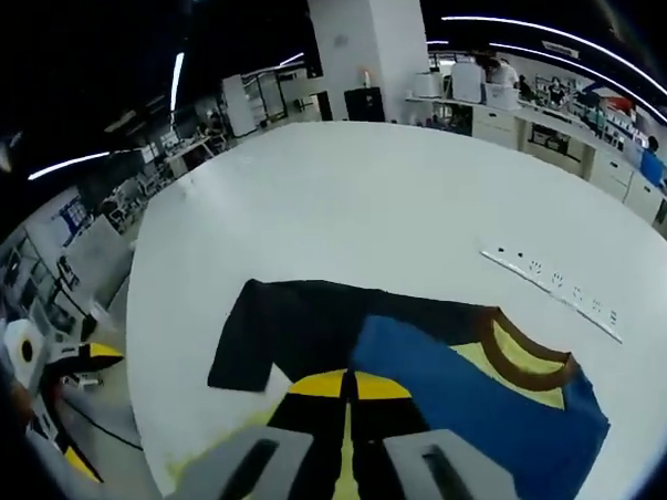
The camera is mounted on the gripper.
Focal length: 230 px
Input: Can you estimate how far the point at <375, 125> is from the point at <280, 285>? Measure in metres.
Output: 0.934 metres.
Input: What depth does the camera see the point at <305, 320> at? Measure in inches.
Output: 10.4 inches.
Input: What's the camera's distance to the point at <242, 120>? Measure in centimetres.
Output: 477.0 centimetres.
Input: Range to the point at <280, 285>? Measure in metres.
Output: 0.317 metres.
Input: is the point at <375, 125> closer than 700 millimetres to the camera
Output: No.
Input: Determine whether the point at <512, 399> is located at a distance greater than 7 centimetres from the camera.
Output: Yes.
